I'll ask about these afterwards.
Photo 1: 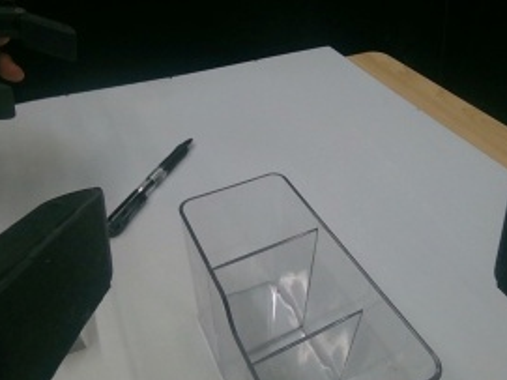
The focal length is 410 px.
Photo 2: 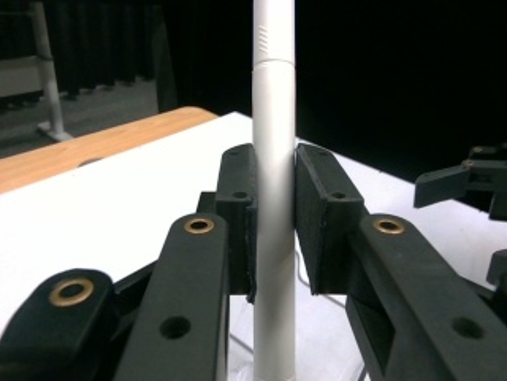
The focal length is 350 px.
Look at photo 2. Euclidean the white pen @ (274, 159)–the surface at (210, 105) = 49.4 in.
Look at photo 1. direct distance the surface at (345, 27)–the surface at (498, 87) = 26.7 in.
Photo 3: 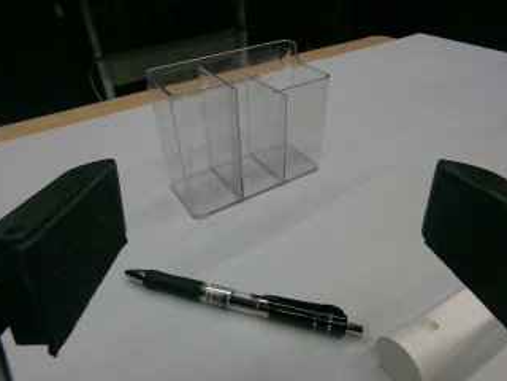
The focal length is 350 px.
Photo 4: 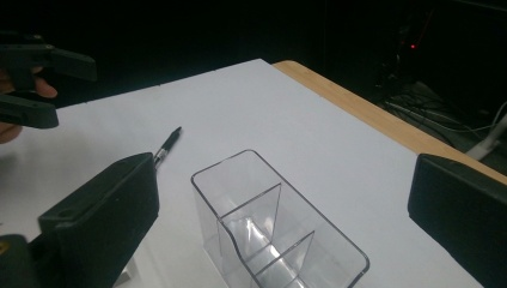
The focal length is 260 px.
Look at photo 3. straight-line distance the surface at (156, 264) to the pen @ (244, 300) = 2.9 in.
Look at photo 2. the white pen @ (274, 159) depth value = 3.6 in.
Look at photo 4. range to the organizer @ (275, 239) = 10.1 in.
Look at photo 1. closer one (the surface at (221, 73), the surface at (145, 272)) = The surface at (145, 272).
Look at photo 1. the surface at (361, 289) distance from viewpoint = 7.3 in.
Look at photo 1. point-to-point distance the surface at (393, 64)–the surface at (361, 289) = 20.9 in.
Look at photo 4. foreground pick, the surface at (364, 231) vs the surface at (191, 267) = The surface at (191, 267).
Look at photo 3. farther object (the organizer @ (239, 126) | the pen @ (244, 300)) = The organizer.
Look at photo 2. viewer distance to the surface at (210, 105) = 51.1 in.
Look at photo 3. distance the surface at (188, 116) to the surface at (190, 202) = 2.9 in.
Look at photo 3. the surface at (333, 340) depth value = 7.5 in.
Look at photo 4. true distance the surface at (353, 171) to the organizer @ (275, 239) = 6.6 in.
